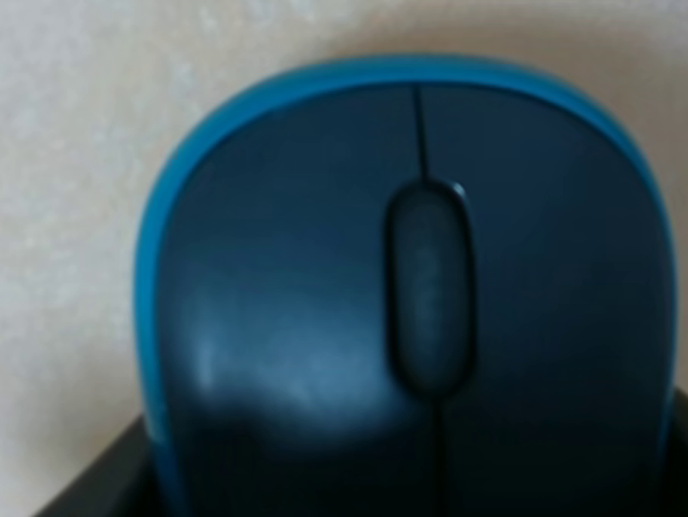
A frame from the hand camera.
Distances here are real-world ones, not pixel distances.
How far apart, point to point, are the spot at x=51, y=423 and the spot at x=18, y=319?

22mm

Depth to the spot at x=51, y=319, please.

161mm

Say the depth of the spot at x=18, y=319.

161mm

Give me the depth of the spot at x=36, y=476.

176mm

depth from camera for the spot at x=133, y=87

144mm

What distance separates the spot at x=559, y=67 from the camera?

149mm

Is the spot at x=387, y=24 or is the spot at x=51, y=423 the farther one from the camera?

the spot at x=51, y=423

